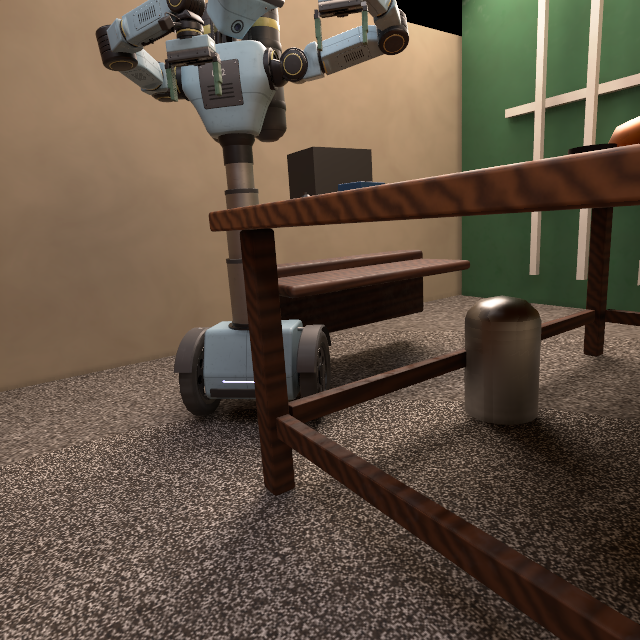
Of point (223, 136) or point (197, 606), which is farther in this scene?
point (223, 136)

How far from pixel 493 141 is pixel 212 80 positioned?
2.92 meters

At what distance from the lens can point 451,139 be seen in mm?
3903

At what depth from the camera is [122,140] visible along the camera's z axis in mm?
2461

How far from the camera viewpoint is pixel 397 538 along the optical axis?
3.478 ft

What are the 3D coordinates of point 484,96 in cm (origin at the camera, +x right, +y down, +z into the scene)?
(134.4, -182.5, 368.9)

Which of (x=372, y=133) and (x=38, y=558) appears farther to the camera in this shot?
(x=372, y=133)

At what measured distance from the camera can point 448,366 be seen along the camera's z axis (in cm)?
161.8

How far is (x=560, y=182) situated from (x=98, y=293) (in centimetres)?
252.9

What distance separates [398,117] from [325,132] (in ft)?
2.39

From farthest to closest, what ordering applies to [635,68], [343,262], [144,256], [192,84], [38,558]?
1. [635,68]
2. [144,256]
3. [343,262]
4. [192,84]
5. [38,558]

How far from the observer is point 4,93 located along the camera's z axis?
2.15 metres

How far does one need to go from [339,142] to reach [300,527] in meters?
2.80

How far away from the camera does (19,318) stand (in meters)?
2.31

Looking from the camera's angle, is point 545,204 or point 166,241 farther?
point 166,241

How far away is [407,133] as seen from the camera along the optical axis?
11.846 feet

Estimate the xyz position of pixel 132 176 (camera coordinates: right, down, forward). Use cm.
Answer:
(-104.3, -79.9, 251.4)

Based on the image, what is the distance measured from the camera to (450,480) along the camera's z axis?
127.9 cm

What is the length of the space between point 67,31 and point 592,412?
293.3 centimetres

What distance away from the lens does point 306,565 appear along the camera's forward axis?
99.4cm

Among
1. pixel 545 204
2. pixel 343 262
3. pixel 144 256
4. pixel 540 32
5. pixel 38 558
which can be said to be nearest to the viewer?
pixel 545 204

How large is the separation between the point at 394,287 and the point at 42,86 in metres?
2.05

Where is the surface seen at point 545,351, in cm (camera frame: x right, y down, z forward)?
(119.1, 16.6, 238.6)
